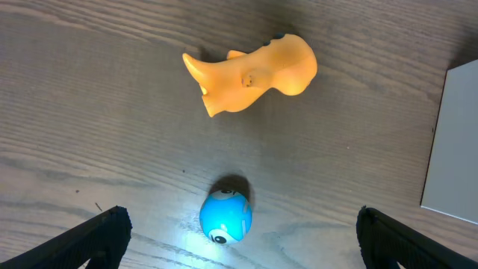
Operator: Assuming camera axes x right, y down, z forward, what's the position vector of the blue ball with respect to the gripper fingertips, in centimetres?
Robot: -1.4, 4.6, 15.7
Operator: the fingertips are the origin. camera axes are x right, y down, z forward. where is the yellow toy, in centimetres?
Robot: 4.3, -10.6, 16.4
